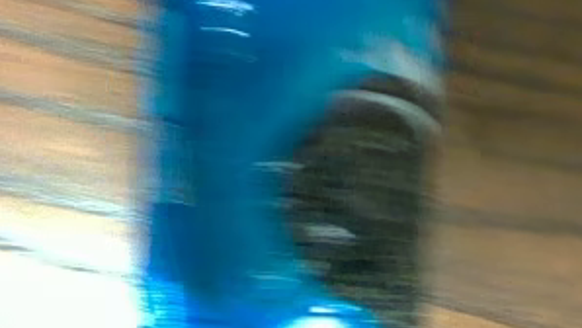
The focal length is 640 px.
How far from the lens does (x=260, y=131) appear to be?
104mm

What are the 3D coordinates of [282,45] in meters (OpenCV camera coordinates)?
(-0.001, -0.019, 0.104)

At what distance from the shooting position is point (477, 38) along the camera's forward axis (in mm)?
131

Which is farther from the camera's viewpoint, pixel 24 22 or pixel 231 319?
pixel 24 22

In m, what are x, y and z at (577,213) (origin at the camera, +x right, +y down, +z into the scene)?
(0.065, 0.011, 0.138)

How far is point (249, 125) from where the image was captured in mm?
104

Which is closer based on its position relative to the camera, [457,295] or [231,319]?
[231,319]

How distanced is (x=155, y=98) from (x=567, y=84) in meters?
0.087

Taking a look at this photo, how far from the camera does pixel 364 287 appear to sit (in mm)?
106

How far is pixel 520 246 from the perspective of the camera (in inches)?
5.44

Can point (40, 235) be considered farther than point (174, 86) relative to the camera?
Yes

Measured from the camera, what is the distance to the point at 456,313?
0.139 meters

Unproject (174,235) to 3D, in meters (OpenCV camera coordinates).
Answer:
(-0.019, 0.012, 0.104)

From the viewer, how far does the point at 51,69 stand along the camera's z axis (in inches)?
4.91

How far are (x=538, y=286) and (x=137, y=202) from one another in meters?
0.090

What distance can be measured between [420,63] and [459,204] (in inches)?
1.54

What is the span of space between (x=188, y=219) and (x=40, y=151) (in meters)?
0.040

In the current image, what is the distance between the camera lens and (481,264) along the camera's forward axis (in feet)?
0.453

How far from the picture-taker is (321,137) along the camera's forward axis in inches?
4.13

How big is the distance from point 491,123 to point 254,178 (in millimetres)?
59

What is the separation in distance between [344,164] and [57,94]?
5.8 centimetres
